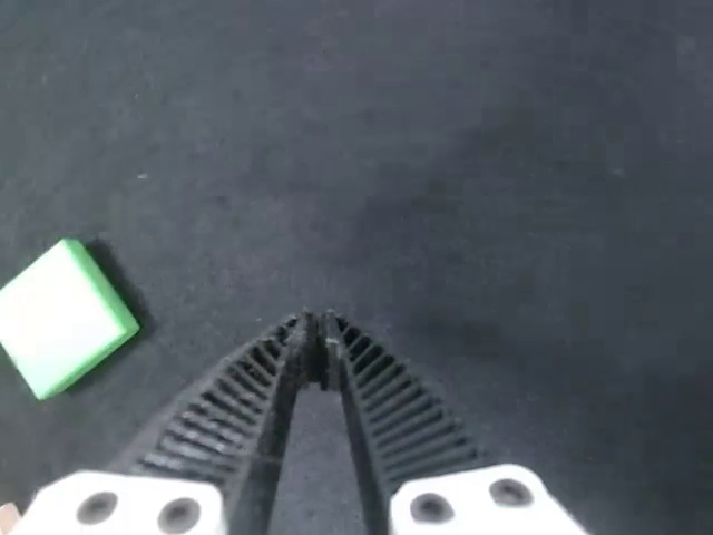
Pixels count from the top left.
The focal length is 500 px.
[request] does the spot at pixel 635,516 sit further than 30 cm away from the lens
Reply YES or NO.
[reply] NO.
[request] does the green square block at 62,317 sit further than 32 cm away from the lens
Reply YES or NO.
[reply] NO.
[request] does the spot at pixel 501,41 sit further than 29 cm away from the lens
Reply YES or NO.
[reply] NO.
